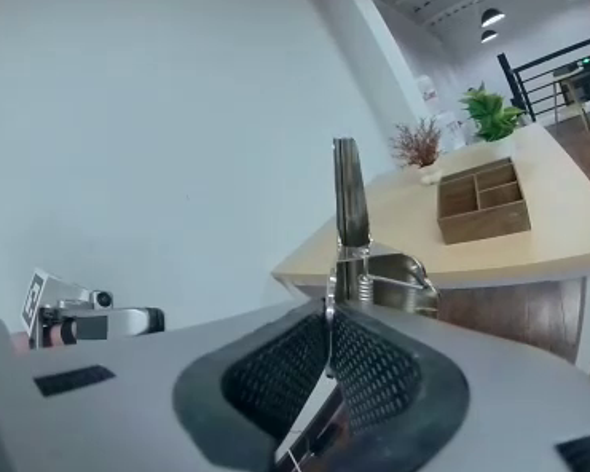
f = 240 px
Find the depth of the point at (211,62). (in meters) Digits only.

0.837

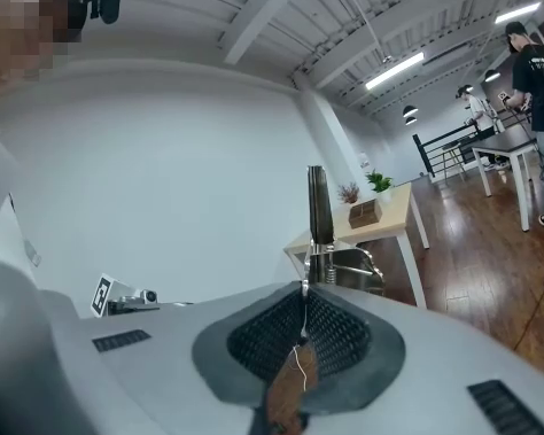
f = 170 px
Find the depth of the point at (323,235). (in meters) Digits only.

0.119

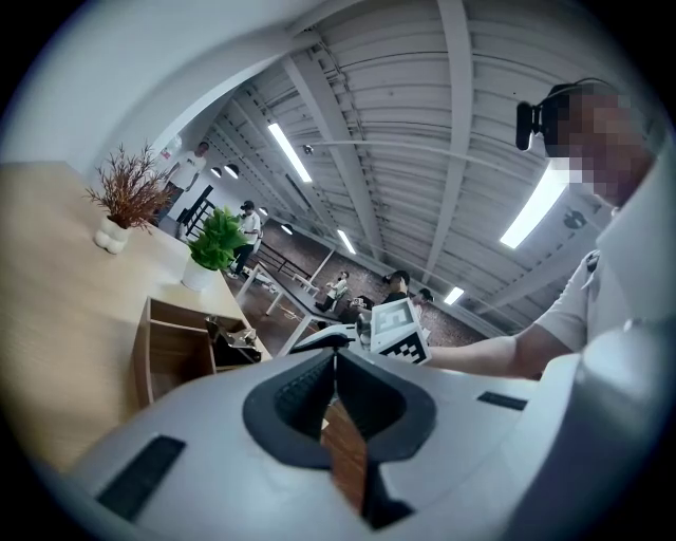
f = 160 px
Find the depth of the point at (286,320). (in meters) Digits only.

2.863

